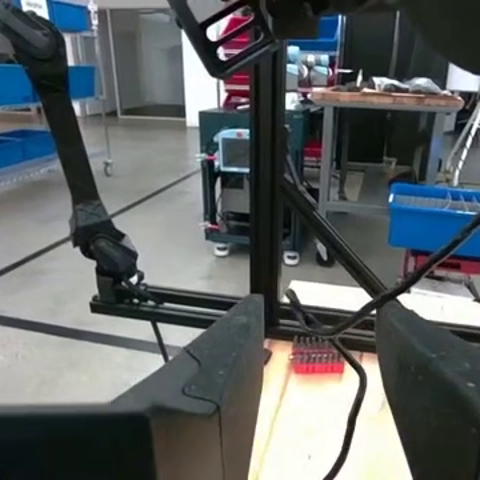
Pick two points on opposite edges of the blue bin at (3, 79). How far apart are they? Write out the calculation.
Real size ≈ 27.6 cm
Opposite edges: (6, 64), (6, 104)
Apparent size = 104 - 64 = 40 px
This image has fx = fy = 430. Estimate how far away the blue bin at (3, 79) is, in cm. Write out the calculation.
Depth = focal length * real size / apparent size = 430 * 27.6 / 40 = 296.7 cm
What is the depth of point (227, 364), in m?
0.069
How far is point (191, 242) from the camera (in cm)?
281.1
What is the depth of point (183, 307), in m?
0.661
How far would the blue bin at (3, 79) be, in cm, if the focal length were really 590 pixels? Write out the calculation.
Depth = focal length * real size / apparent size = 590 * 27.6 / 40 = 407.1 cm
